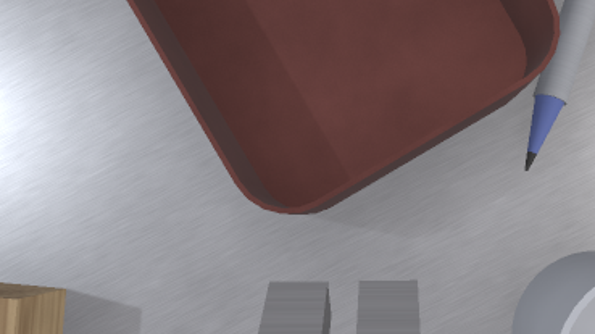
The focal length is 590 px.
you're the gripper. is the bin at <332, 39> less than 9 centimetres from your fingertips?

No

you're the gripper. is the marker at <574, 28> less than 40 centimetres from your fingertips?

Yes

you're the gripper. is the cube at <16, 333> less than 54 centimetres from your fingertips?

Yes

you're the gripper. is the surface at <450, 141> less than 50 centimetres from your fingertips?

Yes

